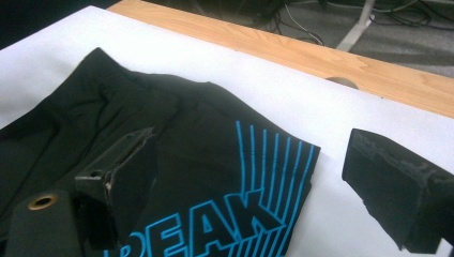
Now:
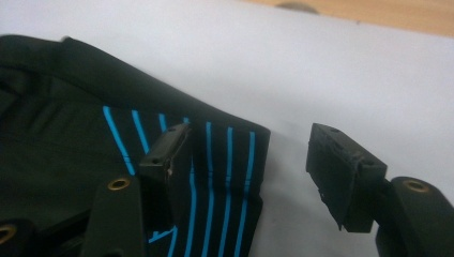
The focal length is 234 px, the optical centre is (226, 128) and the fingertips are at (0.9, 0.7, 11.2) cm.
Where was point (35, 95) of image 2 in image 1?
[194, 110]
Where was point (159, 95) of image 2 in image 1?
[256, 121]
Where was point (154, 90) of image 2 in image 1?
[254, 117]
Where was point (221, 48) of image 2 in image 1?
[291, 99]
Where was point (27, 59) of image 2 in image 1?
[185, 91]
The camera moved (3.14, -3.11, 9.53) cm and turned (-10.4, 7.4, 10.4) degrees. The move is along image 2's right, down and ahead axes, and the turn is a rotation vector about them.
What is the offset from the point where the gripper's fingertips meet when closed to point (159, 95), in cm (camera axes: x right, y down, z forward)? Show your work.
In image 1: (256, 121)
Lens distortion: small
With the camera's turn undone = (256, 121) rotated by (10.4, -7.4, -10.4) degrees = (220, 75)
Disparity in x = 220 − 159 = 61 px
Pixels from centre = 220 − 226 = -6 px
Depth = (focal length × move right − pixels from centre × move ahead) / disparity = (234 × 3.14 − (-6) × 9.53) / 61 = (734.76 − (-57.18)) / 61 = 791.94 / 61 = 13.0 cm
Right of the camera = (x − centre x) × depth / focal length = (159 − 226) × 13.0 / 234 = -3.7 cm
Down from the camera = (y − centre y) × depth / focal length = (95 − 128) × 13.0 / 234 = -1.8 cm
Offset = (right, down, depth) − fingertips = (-3.7, -1.8, 13.0) − (0.9, 0.7, 11.2) = (-4.6, -2.5, 1.8) cm
Between the fingers? no
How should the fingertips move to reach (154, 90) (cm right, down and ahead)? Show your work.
In image 1: (254, 117)
Lens distortion: small
With the camera's turn undone = (254, 117) rotated by (10.4, -7.4, -10.4) degrees = (218, 72)
Disparity in x = 218 − 154 = 64 px
Pixels from centre = 218 − 226 = -8 px
Depth = (focal length × move right − pixels from centre × move ahead) / disparity = (234 × 3.14 − (-8) × 9.53) / 64 = (734.76 − (-76.24)) / 64 = 811 / 64 = 12.7 cm
Right of the camera = (x − centre x) × depth / focal length = (154 − 226) × 12.7 / 234 = -3.9 cm
Down from the camera = (y − centre y) × depth / focal length = (90 − 128) × 12.7 / 234 = -2.1 cm
Offset = (right, down, depth) − fingertips = (-3.9, -2.1, 12.7) − (0.9, 0.7, 11.2) = (-4.8, -2.8, 1.5) cm
Between the fingers? no
